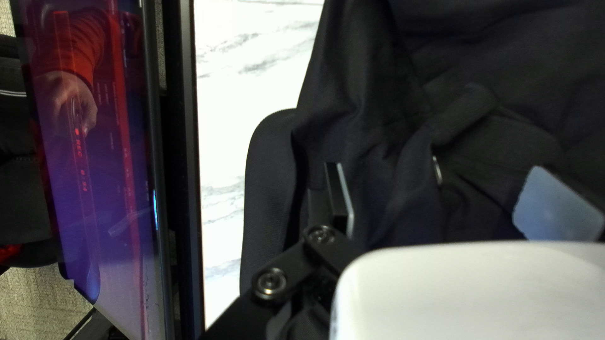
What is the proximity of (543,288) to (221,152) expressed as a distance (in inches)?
7.98

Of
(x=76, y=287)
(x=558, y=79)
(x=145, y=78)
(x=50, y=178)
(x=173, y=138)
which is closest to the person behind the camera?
(x=558, y=79)

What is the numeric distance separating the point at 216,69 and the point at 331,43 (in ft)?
0.269

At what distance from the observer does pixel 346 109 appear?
7.30 inches

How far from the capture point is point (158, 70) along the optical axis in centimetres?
22.4

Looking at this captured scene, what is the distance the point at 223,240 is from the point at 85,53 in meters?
0.178

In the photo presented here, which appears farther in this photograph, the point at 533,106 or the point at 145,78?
the point at 145,78

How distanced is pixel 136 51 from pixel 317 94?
12.8 cm

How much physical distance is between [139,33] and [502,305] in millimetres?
234

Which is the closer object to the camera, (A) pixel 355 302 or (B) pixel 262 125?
(A) pixel 355 302

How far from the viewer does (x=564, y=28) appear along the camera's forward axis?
0.183 metres

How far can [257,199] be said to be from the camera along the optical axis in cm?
21.8

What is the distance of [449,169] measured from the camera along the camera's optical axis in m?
0.203

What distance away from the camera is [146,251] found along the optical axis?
0.878ft

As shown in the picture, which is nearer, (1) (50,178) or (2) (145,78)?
(2) (145,78)

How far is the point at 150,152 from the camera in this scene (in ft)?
0.768

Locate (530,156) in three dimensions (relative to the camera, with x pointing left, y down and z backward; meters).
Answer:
(-0.139, -0.009, -0.194)

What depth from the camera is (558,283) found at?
0.070m

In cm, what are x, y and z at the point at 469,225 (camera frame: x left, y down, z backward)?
(-10.9, 3.3, -20.4)

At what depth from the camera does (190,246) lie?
0.268 metres

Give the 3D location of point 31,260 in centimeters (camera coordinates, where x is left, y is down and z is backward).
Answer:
(59.5, 20.3, -75.7)

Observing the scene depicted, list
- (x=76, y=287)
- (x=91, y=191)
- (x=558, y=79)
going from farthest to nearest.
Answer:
(x=76, y=287), (x=91, y=191), (x=558, y=79)

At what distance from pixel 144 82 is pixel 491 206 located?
235 mm
